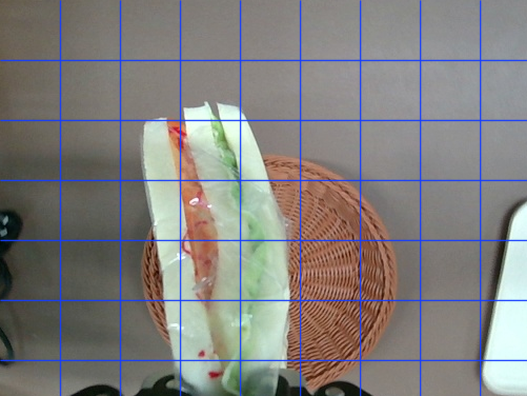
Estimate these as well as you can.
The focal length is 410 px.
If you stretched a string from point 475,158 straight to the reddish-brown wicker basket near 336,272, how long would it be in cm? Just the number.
21.3
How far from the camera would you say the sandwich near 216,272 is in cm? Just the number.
11.8
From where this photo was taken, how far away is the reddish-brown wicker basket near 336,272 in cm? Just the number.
49.9
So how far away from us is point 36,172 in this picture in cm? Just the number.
52.6
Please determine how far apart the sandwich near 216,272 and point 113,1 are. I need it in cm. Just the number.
45.7
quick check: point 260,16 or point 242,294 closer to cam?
point 242,294
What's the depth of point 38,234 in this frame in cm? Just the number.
54.4
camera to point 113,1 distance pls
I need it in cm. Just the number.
47.4
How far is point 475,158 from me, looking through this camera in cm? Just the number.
46.9
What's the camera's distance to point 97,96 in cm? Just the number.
49.8
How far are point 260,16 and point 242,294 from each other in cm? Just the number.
41.4
